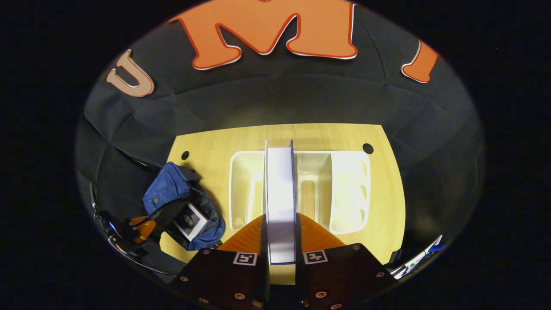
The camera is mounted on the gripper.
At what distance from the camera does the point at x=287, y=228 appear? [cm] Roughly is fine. About 13 cm.
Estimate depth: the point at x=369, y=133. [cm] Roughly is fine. About 52 cm.
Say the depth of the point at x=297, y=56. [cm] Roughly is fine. About 22 cm.
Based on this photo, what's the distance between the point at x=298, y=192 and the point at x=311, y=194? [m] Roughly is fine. About 0.04 m.
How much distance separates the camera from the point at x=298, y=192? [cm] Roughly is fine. About 44 cm.
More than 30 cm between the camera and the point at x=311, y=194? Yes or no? Yes.
